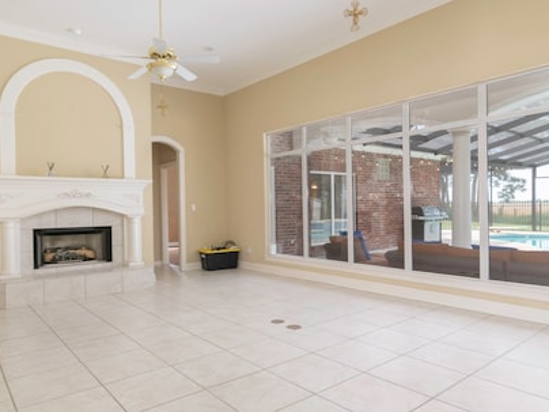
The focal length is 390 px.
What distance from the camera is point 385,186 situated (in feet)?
19.1

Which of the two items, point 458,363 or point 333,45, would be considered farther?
point 333,45

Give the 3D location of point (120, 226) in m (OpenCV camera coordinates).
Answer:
(-2.51, 0.33, 6.20)

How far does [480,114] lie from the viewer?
15.4 ft

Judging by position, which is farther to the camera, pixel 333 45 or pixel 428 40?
pixel 333 45

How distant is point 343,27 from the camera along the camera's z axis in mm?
5705

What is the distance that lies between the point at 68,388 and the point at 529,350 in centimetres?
372

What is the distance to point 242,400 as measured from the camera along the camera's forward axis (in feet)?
8.34

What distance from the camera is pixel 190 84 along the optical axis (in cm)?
793

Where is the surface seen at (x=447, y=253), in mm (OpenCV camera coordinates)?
(2155, 599, 5030)

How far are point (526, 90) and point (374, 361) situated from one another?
335 cm

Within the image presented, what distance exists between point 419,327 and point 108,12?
533 cm

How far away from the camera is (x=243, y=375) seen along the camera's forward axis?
115 inches

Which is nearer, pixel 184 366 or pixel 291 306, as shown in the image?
pixel 184 366

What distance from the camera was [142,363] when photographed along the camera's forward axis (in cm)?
313

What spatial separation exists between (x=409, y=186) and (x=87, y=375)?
4.41m

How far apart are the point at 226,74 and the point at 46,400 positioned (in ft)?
20.6

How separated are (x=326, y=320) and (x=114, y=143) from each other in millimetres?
4337

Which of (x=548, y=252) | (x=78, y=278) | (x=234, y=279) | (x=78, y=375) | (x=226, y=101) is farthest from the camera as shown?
(x=226, y=101)

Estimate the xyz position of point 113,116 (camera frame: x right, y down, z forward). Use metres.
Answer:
(-2.63, -1.45, 6.24)

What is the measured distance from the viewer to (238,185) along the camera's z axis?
26.9ft

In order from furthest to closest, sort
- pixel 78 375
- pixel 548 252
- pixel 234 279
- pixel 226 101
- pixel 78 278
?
pixel 226 101, pixel 234 279, pixel 78 278, pixel 548 252, pixel 78 375

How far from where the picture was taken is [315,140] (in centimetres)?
686
